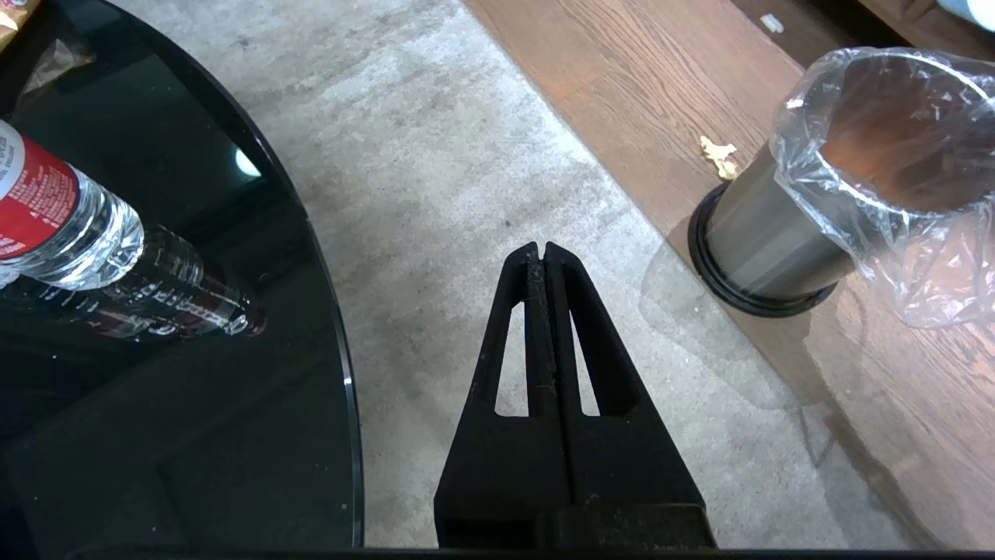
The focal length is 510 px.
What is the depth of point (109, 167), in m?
0.347
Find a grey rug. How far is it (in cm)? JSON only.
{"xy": [444, 172], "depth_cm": 84.5}
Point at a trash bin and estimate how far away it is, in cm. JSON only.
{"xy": [861, 197], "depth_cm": 47.0}
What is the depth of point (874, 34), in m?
0.920
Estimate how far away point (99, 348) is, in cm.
30.9
